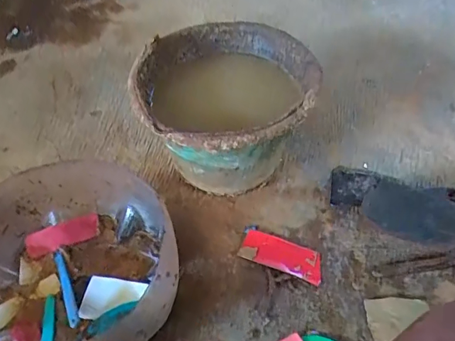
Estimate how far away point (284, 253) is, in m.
0.599
